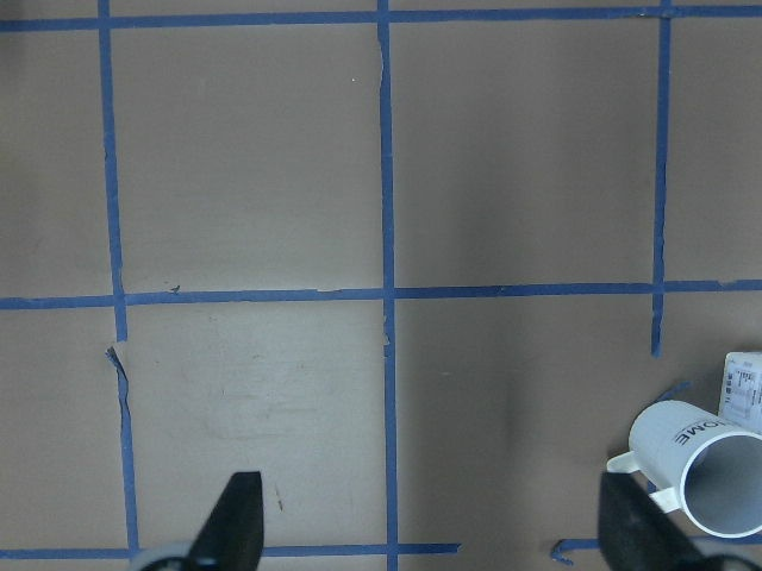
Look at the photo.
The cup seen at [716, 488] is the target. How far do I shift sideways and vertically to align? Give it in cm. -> right: 26.8cm, down: 14.4cm
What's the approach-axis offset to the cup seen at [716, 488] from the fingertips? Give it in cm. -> 28.9cm
